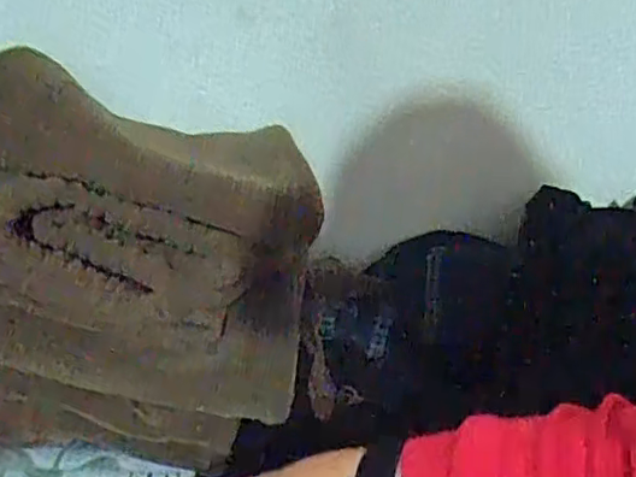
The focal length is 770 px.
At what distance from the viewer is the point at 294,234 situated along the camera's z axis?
57.0 cm

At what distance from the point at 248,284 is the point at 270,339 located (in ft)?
0.149

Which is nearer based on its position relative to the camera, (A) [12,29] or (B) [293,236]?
(B) [293,236]

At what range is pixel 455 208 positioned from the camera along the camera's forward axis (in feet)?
2.918

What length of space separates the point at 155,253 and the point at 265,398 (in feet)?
0.448

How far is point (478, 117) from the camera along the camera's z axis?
72.7 centimetres

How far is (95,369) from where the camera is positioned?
548mm

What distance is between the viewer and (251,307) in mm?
552

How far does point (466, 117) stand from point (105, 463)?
1.452ft

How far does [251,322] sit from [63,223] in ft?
0.481

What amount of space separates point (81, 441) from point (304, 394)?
17.6 cm

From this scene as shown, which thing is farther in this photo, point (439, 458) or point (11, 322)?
point (11, 322)

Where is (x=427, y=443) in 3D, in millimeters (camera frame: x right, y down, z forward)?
(57, 108, 407)

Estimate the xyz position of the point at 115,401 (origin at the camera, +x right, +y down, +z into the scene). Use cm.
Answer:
(-14.7, 11.8, 56.1)

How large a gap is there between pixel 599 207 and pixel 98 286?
505 mm

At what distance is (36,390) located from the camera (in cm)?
56.6

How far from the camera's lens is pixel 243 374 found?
561mm

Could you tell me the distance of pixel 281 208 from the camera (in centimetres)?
55.7

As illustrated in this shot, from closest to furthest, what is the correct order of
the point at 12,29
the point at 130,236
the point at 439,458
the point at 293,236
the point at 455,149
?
1. the point at 439,458
2. the point at 130,236
3. the point at 293,236
4. the point at 12,29
5. the point at 455,149

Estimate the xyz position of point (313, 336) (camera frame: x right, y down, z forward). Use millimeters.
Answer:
(-3, 73, 572)

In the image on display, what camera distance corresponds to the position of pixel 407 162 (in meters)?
0.824

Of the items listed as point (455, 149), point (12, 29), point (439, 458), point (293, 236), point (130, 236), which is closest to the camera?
point (439, 458)

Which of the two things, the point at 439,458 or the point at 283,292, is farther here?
the point at 283,292
